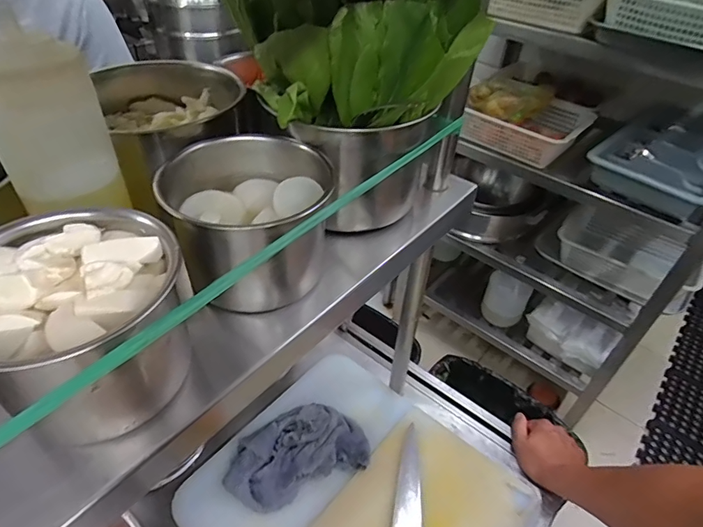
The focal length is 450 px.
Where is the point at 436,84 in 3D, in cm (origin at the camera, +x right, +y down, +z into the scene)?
(6.5, -13.7, 34.3)

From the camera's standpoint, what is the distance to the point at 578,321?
1.51 metres

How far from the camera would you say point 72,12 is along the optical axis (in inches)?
23.23

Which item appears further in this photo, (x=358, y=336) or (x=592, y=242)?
(x=592, y=242)

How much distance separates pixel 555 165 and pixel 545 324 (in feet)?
2.06

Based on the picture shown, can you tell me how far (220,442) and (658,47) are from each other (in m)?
1.08

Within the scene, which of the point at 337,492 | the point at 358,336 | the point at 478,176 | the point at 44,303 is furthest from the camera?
the point at 478,176

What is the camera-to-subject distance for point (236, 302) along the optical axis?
339 mm

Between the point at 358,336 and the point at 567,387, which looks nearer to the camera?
the point at 358,336

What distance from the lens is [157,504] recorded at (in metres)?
0.59

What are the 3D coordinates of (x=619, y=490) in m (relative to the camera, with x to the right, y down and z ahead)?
(0.282, 0.239, 0.471)

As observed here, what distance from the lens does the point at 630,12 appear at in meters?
0.87

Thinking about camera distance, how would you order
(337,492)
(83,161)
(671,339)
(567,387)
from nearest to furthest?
(83,161)
(337,492)
(567,387)
(671,339)

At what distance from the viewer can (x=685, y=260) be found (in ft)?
4.02

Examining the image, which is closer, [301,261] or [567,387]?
[301,261]

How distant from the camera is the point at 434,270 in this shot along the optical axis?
196.7 cm

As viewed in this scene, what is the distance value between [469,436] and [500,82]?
40.38 inches

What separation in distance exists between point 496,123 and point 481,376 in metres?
0.71

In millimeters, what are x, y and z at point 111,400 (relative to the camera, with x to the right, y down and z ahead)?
(-141, 80, 263)

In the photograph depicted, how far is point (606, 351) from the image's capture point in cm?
143.6

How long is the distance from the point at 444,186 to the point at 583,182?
0.88m

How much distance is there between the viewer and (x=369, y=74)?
33.2 cm

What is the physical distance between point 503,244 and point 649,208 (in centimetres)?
49.3
